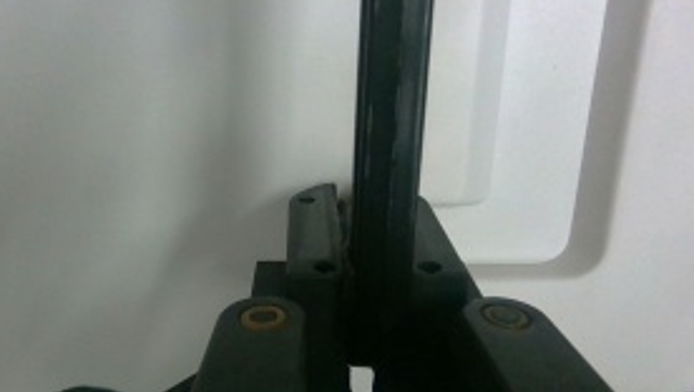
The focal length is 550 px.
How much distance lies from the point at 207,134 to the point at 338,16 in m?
0.035

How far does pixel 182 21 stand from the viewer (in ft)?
0.333

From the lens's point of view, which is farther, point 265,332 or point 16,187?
point 16,187

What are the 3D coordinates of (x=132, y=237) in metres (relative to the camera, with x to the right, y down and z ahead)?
(-0.048, 0.009, 0.117)

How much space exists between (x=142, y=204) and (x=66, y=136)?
0.067 feet

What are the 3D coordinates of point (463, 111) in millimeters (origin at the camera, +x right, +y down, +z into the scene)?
(25, -18, 122)

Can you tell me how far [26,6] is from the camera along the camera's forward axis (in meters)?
0.097

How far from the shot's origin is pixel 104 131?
0.108 metres

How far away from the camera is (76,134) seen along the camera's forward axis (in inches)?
4.23

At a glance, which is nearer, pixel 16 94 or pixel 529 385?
pixel 529 385

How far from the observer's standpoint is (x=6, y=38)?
0.326 feet

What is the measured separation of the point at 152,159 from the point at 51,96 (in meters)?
0.023

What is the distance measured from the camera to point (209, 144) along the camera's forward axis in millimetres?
112

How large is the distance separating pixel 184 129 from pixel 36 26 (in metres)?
0.033

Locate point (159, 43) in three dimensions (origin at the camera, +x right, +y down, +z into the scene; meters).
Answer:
(-0.036, -0.029, 0.102)

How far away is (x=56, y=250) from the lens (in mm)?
116

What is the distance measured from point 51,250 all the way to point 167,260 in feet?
0.085

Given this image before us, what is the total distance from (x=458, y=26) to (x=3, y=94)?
0.092m

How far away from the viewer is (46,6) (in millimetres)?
97

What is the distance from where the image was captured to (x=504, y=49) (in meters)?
0.119
